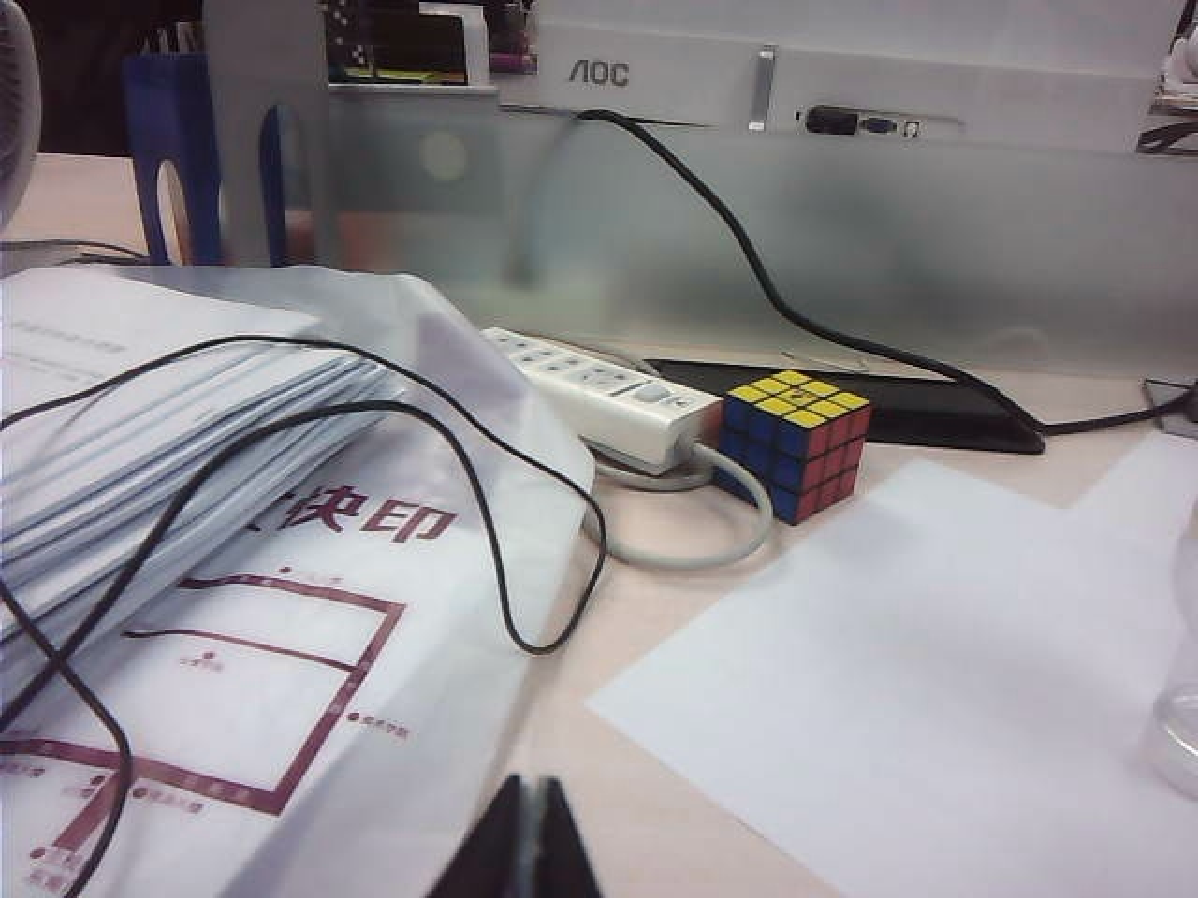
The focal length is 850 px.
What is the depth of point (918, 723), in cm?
32.7
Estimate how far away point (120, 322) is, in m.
0.422
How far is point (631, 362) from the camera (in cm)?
64.0
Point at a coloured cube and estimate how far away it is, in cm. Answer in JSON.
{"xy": [796, 429], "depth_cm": 42.8}
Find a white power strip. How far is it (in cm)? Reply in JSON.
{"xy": [642, 420], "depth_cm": 46.1}
